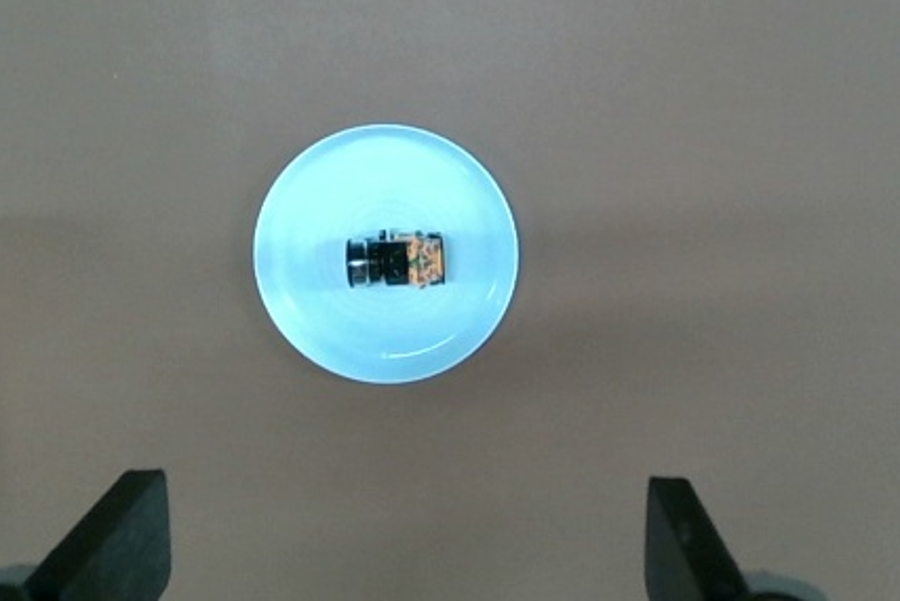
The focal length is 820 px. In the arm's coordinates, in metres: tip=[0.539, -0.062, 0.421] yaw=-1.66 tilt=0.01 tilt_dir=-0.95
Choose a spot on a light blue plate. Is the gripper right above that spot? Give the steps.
Light blue plate: at (367, 180)
Where the gripper would land: (442, 220)
Gap right in the picture ≈ -0.052 m
Gap up in the picture ≈ 0.029 m
Picture right, in the arm's axes = (cos(yaw), sin(yaw)) = (cos(-1.66), sin(-1.66)) = (-0.089, -0.996)
Picture up, in the arm's axes = (-sin(yaw), cos(yaw)) = (0.996, -0.089)
Move = gap right · picture right + gap up · picture up = -0.052 · (-0.089, -0.996) + 0.029 · (0.996, -0.089) = (0.034, 0.049) m
Target = tip + move = (0.539, -0.062) + (0.034, 0.049) = (0.573, -0.013) m
Distance to move = √(0.034² + 0.049²) = 0.060 m
Lined up (within 0.02 m)? 0.060 ≥ 0.02, so no
